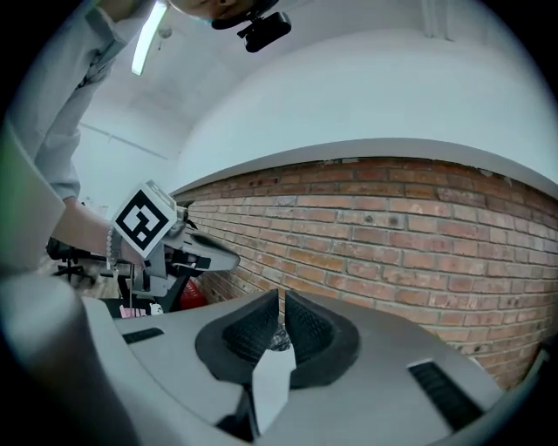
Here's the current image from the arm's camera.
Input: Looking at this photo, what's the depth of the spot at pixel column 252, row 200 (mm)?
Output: 775 millimeters
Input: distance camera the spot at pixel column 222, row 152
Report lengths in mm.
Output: 835 millimeters
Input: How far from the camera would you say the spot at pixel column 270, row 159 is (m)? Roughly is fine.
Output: 0.59 meters
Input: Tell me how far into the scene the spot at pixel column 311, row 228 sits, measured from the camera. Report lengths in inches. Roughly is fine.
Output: 21 inches
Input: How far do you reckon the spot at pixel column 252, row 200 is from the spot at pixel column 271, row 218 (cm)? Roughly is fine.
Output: 20 centimeters
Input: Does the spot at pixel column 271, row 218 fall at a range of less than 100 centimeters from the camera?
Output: yes
